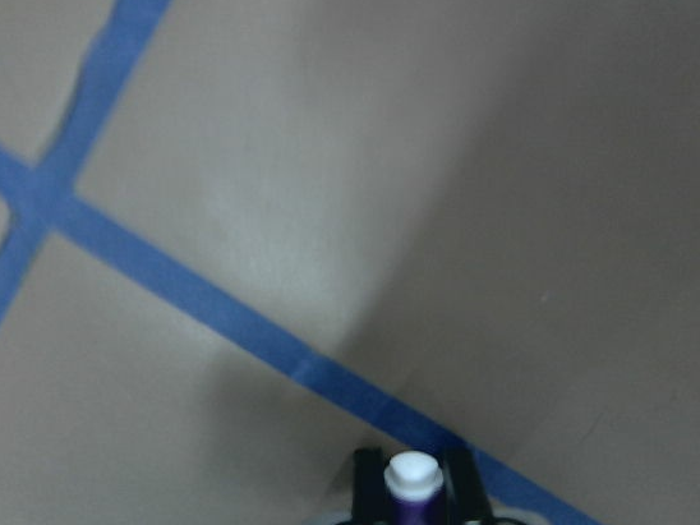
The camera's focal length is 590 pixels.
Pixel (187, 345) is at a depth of 14.6 cm.
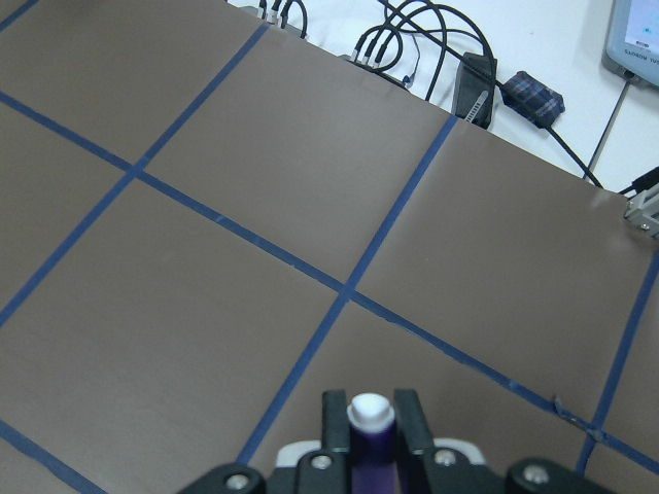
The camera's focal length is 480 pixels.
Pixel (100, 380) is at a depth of 39.2 cm.
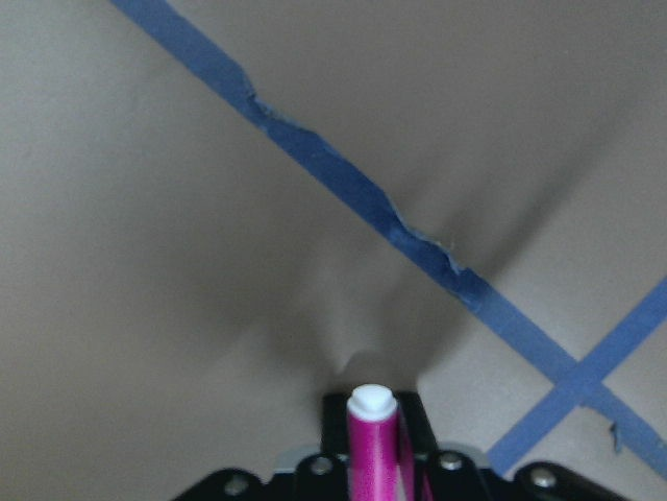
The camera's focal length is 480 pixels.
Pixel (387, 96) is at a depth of 13.7 cm.
